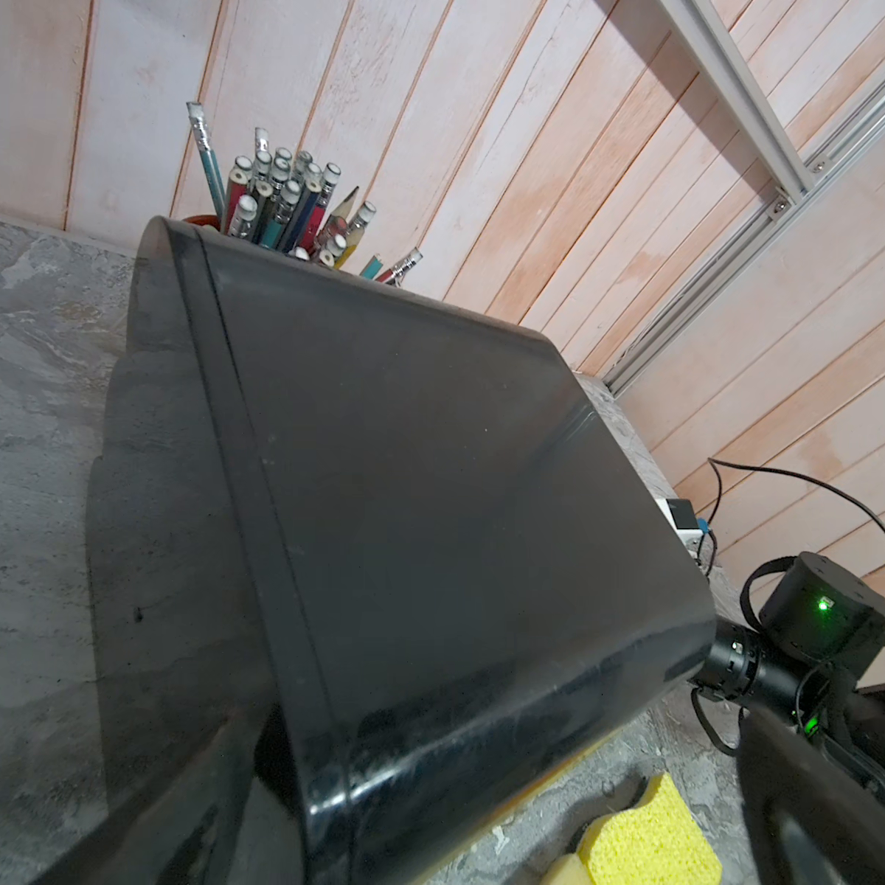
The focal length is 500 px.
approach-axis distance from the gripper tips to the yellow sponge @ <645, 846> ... 11 cm.
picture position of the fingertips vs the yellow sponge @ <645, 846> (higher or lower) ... Higher.
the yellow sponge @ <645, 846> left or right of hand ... Right.
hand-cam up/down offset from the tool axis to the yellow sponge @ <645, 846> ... Down by 26 cm.
